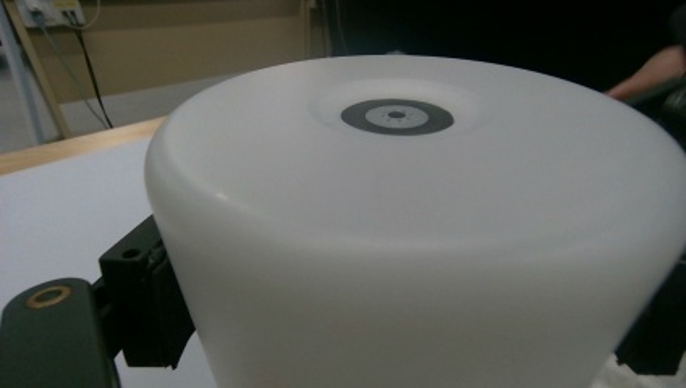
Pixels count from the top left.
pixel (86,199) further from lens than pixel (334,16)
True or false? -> false
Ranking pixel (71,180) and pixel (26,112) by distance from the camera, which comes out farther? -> pixel (26,112)
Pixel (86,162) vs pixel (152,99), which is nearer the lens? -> pixel (86,162)
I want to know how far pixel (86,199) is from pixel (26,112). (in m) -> 1.48
